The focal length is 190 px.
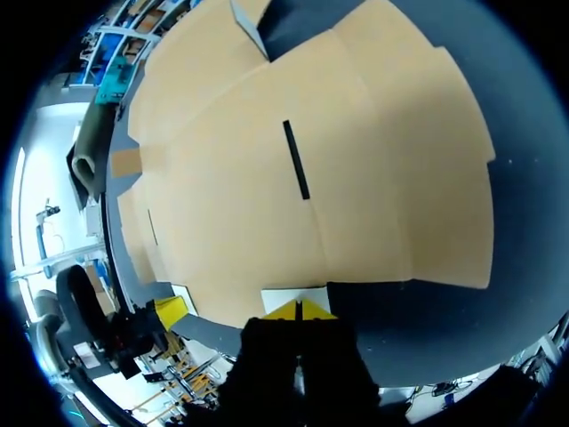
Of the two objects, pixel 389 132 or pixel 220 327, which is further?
pixel 220 327

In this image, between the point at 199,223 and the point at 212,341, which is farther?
the point at 212,341

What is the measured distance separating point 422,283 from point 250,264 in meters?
0.10

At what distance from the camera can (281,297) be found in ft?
0.35

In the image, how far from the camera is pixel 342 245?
88mm

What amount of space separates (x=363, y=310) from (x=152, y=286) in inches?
11.17

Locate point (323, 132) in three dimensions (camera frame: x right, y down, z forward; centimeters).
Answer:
(1.3, -4.7, 8.2)

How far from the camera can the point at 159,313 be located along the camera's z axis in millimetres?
135

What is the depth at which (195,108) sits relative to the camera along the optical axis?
12.0 cm

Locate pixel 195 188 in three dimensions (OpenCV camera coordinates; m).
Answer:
(-0.079, -0.031, 0.127)

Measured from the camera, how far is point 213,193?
0.389 ft

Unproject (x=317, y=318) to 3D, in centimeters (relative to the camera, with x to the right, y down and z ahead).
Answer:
(1.0, 4.4, 8.4)

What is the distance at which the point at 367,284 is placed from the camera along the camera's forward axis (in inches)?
3.35

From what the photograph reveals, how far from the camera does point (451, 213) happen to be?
0.06 m

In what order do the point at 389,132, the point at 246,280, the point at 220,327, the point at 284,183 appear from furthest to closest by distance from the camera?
1. the point at 220,327
2. the point at 246,280
3. the point at 284,183
4. the point at 389,132

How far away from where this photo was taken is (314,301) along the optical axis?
9.8 cm

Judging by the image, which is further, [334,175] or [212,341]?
[212,341]

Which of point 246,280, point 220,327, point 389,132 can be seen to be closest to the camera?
point 389,132

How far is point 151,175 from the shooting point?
0.16m

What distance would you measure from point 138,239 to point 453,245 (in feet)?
1.16

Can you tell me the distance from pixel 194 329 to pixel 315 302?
0.17m

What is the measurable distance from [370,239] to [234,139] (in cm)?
10.0

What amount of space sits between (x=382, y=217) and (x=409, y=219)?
0.042ft
